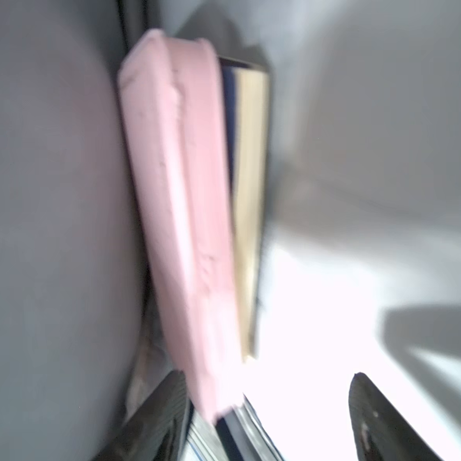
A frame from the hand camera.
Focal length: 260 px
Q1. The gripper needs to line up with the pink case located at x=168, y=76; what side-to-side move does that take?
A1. left 36 mm

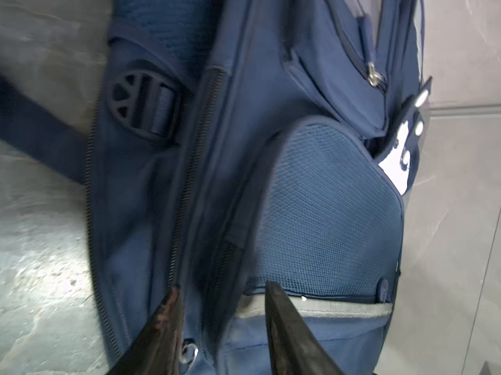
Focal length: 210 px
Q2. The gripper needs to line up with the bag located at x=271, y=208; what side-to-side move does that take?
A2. right 25 mm

